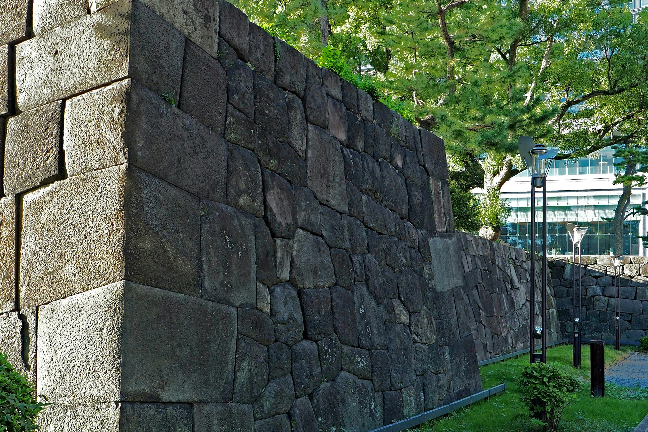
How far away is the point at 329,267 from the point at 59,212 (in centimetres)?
255

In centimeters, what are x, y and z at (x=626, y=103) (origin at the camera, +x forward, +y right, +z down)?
(2056, 862, -321)

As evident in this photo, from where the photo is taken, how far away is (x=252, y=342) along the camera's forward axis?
4.55m

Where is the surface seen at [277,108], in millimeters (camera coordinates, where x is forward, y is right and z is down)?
(5279, -358, -818)

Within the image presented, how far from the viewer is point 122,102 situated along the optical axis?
12.1ft

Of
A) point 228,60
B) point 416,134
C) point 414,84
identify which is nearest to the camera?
point 228,60

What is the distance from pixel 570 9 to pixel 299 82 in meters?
15.9

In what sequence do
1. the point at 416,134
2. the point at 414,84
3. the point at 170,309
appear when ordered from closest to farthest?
the point at 170,309 < the point at 416,134 < the point at 414,84

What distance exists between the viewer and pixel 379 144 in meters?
7.16

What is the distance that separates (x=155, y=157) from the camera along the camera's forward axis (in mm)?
3859

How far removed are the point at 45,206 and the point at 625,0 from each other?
2054cm

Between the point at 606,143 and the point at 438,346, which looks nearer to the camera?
the point at 438,346

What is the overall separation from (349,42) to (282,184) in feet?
43.8

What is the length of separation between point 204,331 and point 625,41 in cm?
1871

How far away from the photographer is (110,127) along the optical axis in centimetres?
369

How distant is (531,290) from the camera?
11.7 meters

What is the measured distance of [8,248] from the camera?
389 centimetres

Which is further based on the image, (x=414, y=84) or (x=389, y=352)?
(x=414, y=84)

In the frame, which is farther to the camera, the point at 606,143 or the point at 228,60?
the point at 606,143

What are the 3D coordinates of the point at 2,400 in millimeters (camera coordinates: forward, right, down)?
(2545, -1243, 713)

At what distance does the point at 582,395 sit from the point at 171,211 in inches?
300

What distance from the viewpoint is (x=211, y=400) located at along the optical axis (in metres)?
4.04

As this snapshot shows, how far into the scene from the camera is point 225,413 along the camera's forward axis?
415 cm
